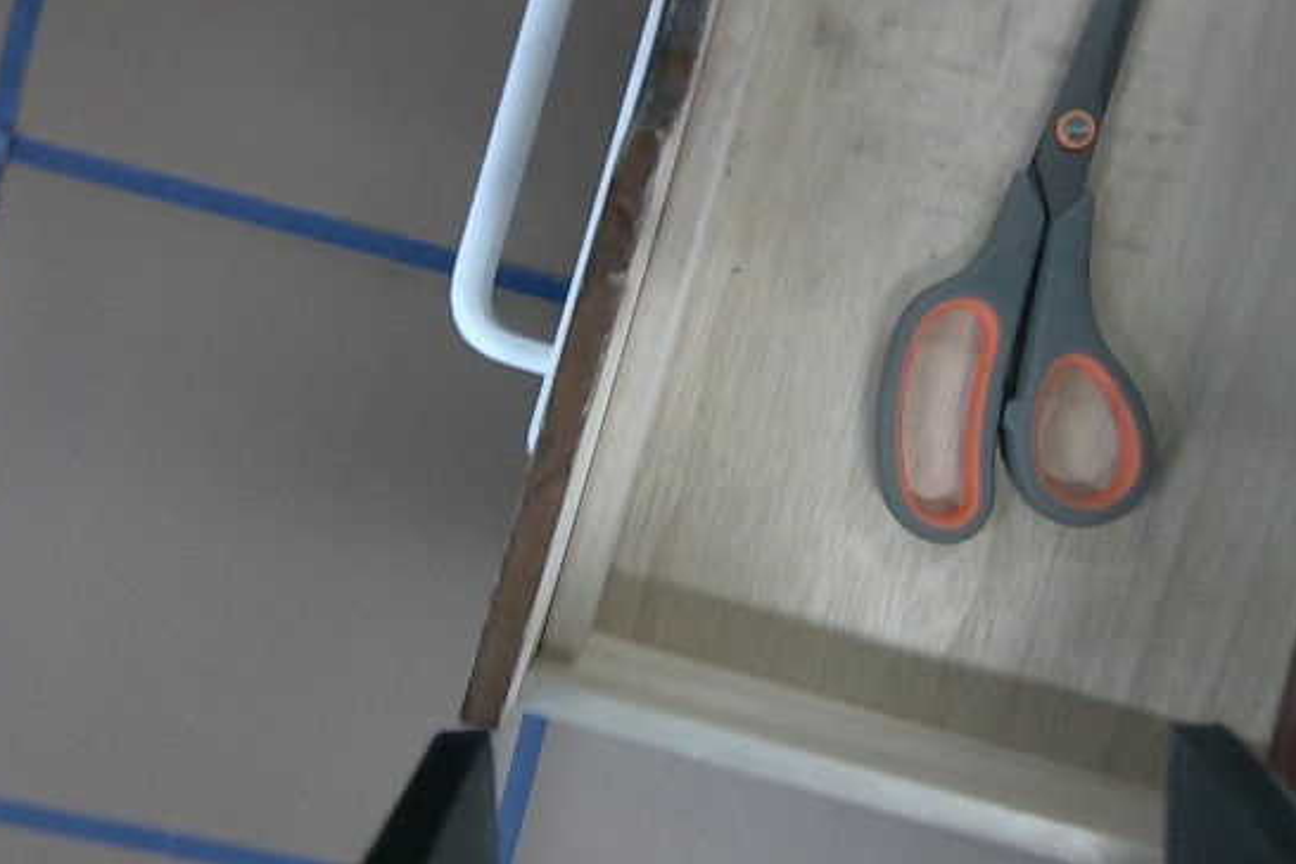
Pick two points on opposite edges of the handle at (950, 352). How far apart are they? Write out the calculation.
True size ≈ 3.2 cm
Edges: (892, 341), (1008, 363)
Size in pixels = √((1008 − 892)² + (363 − 341)²) = 118 px
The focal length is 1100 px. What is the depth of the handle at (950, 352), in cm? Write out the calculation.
Depth = focal length × true size ÷ size in pixels = 1100 × 3.2 ÷ 118 = 29.8 cm
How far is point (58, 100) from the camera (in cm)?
40.0
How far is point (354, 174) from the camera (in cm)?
41.2
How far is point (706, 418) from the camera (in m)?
0.312
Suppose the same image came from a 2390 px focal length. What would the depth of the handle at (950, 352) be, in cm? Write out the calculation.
Depth = focal length × true size ÷ size in pixels = 2390 × 3.2 ÷ 118 = 64.8 cm
